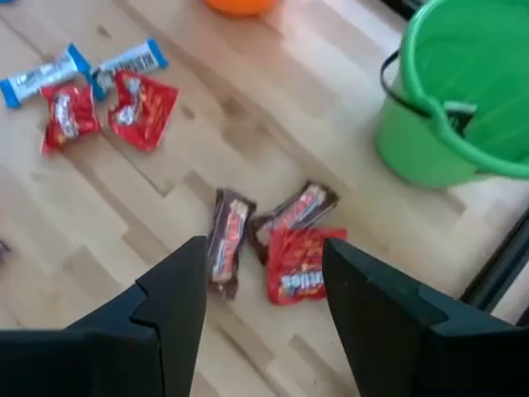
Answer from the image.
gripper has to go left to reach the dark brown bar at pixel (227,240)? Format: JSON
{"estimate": true}
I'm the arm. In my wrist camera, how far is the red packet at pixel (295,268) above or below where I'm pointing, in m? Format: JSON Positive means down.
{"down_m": 0.128}
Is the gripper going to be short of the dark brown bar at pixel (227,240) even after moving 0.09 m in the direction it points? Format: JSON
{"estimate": true}
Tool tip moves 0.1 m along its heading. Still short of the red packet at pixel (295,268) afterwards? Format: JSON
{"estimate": true}
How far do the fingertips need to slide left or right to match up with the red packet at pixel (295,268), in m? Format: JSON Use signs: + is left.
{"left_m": -0.041}
